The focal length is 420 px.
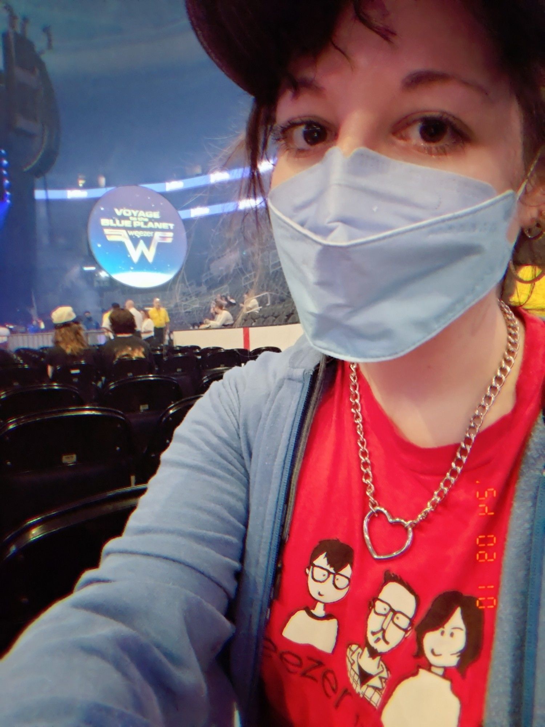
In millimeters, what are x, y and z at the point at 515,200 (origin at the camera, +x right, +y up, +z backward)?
(362, 243, -625)

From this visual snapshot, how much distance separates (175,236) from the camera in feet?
37.0

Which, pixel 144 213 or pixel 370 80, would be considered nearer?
pixel 370 80

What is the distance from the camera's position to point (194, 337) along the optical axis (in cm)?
884

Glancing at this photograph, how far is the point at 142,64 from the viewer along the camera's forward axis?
13.2 metres

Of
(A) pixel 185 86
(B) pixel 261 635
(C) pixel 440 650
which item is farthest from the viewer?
(A) pixel 185 86

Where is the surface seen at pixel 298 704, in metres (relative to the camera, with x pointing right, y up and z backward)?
(0.04, -0.53, -0.65)

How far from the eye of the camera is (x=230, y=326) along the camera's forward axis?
30.8 feet

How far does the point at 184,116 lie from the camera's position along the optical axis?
13.4 m

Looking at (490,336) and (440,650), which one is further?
(490,336)

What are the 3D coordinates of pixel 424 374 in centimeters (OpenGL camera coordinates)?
(24, -2, -66)

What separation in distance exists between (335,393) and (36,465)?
1.51 meters

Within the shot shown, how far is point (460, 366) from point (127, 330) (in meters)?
4.45

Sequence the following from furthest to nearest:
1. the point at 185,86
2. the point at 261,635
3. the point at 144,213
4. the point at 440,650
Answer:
1. the point at 185,86
2. the point at 144,213
3. the point at 261,635
4. the point at 440,650

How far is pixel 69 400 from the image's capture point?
268cm

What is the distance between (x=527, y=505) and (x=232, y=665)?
52cm

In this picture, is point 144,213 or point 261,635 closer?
point 261,635

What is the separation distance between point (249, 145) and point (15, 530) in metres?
0.91

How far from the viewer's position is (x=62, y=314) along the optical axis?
16.3 ft

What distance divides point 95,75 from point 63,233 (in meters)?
5.03

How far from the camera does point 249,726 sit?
70 cm

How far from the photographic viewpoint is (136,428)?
2.77 m

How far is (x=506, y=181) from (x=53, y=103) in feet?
53.6
